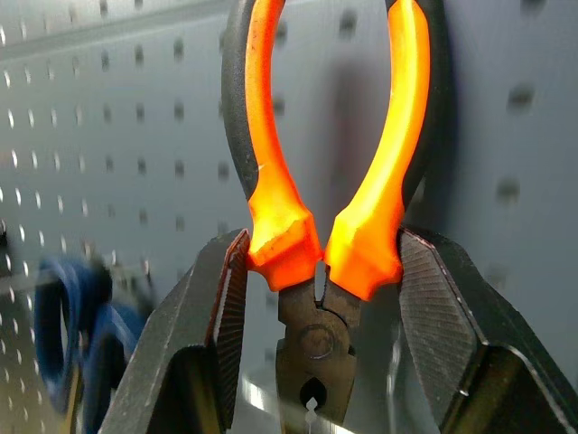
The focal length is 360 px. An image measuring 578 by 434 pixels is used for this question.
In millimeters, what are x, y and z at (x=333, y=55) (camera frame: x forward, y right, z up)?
(129, 18, 59)

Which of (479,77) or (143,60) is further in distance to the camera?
(143,60)

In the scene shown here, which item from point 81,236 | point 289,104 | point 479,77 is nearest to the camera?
point 479,77

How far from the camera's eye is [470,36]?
109 millimetres

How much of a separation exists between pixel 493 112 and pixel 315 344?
8.9 cm

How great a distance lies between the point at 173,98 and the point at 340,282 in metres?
0.121

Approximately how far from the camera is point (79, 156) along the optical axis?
0.200m

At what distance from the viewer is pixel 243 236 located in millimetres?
92

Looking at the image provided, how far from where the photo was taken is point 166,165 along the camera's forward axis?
0.172m

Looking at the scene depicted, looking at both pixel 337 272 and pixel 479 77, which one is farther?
pixel 479 77

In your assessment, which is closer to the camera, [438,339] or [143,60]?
[438,339]

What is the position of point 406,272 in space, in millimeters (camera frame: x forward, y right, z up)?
(85, 29, -13)

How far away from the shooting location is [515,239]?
0.377 feet

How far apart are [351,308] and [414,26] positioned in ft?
0.230

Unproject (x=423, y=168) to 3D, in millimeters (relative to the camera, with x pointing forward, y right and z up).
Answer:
(88, 34, 12)

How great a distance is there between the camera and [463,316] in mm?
63

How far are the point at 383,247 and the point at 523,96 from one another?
69 millimetres

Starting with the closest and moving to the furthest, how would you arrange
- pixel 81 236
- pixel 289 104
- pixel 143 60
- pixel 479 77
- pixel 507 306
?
pixel 507 306 → pixel 479 77 → pixel 289 104 → pixel 143 60 → pixel 81 236

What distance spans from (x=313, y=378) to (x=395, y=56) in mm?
84

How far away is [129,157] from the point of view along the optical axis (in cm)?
18.3

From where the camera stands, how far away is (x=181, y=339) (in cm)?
6.1

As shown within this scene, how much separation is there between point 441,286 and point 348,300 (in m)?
0.026

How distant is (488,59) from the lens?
10.9 cm
